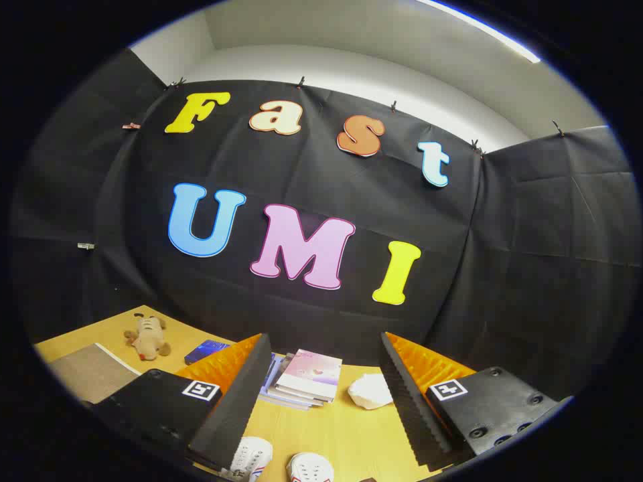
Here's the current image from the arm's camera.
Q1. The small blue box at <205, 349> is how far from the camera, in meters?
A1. Approximately 0.559 meters.

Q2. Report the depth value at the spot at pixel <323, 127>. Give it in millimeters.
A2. Approximately 874 millimeters.

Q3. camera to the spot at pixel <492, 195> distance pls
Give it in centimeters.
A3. Approximately 89.3 centimeters.

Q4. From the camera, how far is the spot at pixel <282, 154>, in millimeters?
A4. Approximately 852 millimeters.

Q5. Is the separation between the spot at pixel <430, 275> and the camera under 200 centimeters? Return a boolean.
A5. True

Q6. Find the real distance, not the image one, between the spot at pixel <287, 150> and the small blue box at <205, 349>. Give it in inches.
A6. Approximately 36.2 inches.

